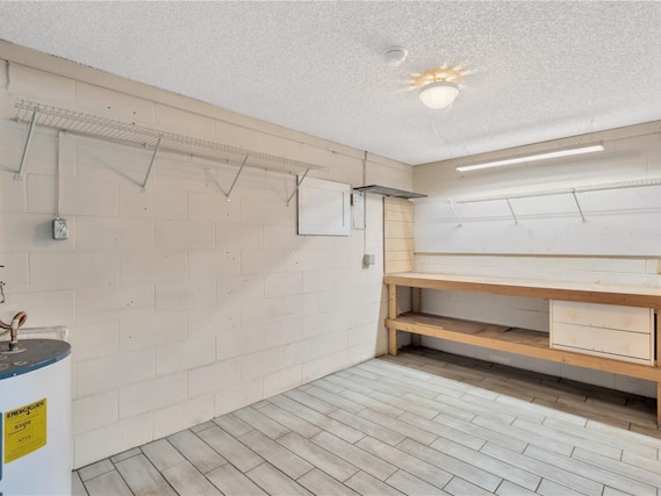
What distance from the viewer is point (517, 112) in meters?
2.85

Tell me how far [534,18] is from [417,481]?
2449mm

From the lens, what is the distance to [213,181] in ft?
9.16

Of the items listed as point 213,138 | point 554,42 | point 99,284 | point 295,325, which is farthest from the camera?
point 295,325

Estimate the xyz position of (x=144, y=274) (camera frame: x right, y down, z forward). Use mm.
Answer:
(-1227, 177, 2456)

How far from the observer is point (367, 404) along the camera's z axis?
9.79ft

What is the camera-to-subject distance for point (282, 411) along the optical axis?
114 inches

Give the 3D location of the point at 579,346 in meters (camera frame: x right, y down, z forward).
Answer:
(2.01, 0.80, 2.87)

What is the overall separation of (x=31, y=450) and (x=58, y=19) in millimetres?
1911

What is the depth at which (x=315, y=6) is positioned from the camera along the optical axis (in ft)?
5.41

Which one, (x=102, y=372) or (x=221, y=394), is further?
(x=221, y=394)

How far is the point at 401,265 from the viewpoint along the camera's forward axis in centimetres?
460

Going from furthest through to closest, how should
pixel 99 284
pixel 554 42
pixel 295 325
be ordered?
pixel 295 325 > pixel 99 284 > pixel 554 42

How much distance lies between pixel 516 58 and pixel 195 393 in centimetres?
303

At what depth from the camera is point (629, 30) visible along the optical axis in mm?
1758

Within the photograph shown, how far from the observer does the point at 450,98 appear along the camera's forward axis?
2316mm

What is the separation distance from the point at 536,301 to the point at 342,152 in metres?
2.54

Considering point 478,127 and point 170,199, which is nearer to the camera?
point 170,199

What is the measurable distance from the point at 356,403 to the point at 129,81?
2.86 meters

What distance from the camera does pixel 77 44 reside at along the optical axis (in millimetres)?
2002

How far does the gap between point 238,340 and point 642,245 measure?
3529 mm

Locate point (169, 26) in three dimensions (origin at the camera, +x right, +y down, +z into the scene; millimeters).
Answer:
(-792, -1092, 1822)
